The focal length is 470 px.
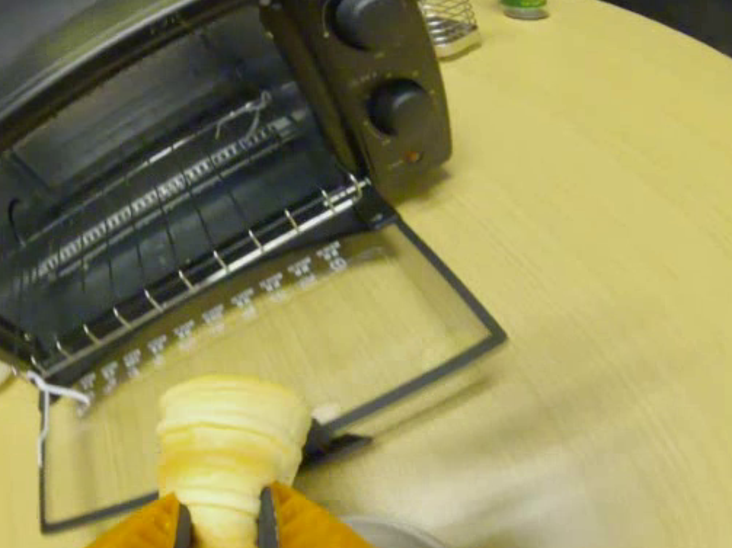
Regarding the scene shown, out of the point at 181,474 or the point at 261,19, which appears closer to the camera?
the point at 181,474

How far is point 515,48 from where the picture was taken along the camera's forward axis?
1.350 feet

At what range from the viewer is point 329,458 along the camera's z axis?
0.206m

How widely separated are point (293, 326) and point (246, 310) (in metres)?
0.036

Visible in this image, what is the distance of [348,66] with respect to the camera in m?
0.212

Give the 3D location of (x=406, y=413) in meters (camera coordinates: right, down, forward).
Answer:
(0.023, 0.078, 0.224)

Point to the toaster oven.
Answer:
(154, 172)

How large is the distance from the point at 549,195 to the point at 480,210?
0.168ft

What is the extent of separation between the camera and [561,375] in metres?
0.219

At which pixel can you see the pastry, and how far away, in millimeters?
(226, 454), 131 millimeters

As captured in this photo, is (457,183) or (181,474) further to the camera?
(457,183)

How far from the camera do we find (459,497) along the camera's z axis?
189mm

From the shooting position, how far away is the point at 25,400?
276mm

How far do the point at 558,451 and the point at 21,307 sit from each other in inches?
13.26

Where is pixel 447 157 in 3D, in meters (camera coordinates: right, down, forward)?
(0.054, -0.082, 0.281)

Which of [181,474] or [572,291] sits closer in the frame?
[181,474]

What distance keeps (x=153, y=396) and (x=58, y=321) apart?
10.0 cm

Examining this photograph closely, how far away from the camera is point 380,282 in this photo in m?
0.277

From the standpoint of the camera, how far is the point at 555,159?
312 mm
